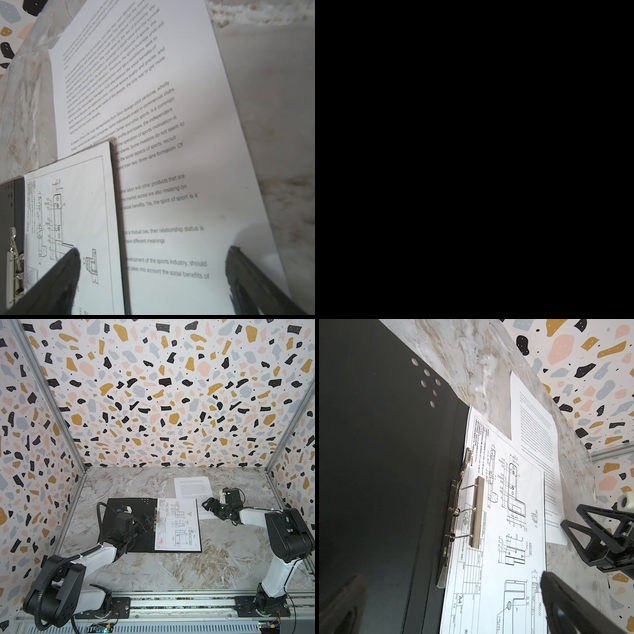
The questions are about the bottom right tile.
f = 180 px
What's the distance from the claw tips to the spine clip at x=474, y=515? Answer in metres. Tell me briefly.
I'd put it at 0.085 m.
